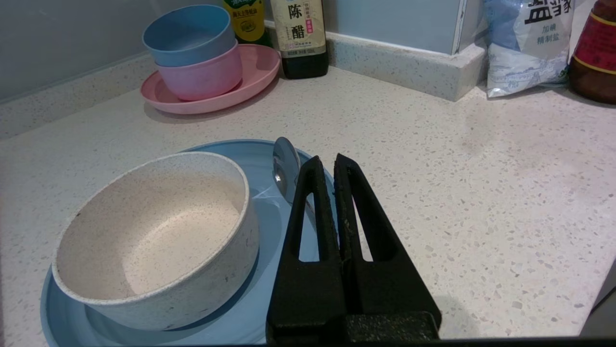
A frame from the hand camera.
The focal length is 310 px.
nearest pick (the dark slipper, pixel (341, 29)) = not in frame
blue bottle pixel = no blue bottle in view
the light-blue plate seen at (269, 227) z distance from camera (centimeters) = 23.4
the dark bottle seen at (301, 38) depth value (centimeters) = 40.3
